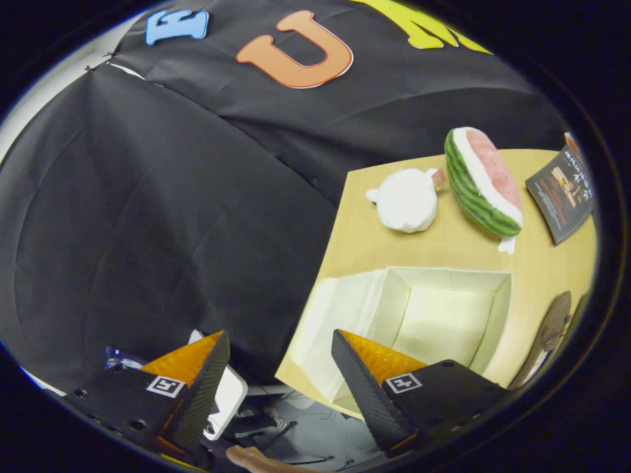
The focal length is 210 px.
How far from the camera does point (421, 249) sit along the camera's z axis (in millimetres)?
444

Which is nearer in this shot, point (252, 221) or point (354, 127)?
point (354, 127)

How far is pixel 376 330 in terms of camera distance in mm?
284

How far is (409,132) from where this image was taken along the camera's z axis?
555mm

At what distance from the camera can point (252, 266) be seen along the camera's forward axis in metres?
0.903

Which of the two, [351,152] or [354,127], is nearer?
[354,127]

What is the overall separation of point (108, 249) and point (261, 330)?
863 mm

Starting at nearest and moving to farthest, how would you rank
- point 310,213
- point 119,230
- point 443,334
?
point 443,334, point 119,230, point 310,213

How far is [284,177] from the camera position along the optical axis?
90.4 cm

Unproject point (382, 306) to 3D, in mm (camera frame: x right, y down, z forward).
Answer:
(103, 118, 290)

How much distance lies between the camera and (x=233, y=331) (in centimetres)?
89.2

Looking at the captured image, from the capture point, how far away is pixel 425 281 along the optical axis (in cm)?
33.6

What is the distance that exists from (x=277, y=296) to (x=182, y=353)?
96.0 centimetres

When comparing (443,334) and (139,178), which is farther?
(139,178)

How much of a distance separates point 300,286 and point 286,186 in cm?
57.7

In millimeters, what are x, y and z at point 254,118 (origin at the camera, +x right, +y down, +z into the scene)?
(-215, -527, 673)

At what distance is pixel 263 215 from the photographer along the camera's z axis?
2.904 feet

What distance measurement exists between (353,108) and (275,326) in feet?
3.874

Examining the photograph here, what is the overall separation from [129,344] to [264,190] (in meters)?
1.054

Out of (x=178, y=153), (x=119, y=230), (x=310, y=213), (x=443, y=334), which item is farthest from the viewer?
(x=310, y=213)

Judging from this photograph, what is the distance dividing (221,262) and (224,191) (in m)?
0.337

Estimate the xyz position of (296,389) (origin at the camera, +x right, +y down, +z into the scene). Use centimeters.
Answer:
(-3.1, 48.0, 43.1)

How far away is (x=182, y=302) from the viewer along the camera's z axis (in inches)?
28.65
